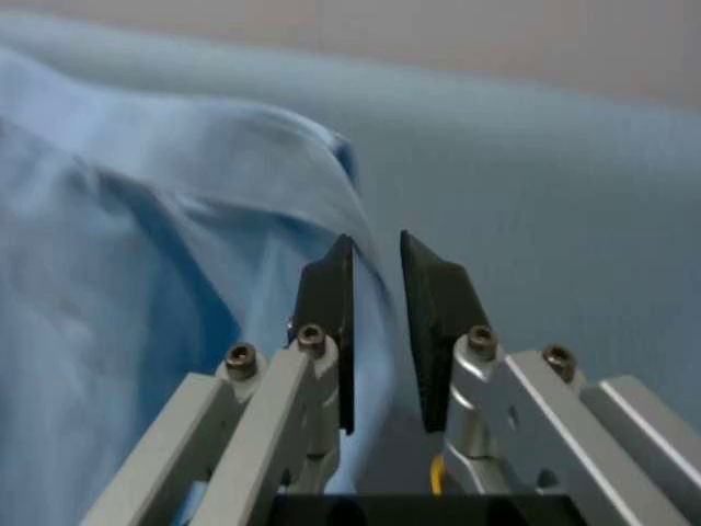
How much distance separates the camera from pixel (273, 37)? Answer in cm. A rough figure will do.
63 centimetres
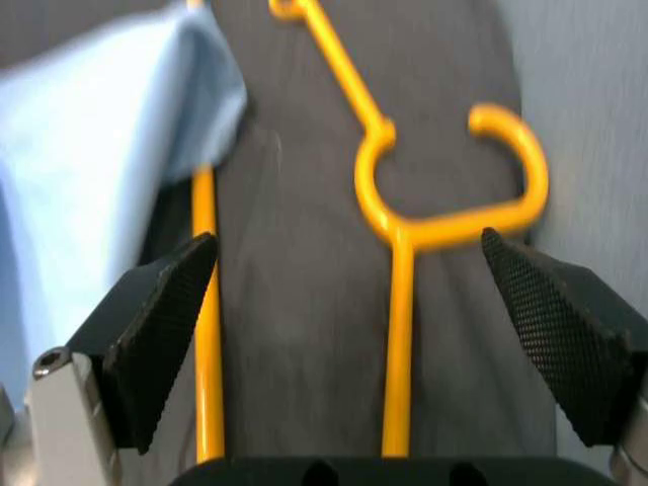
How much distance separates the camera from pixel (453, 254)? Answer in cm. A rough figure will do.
19 centimetres
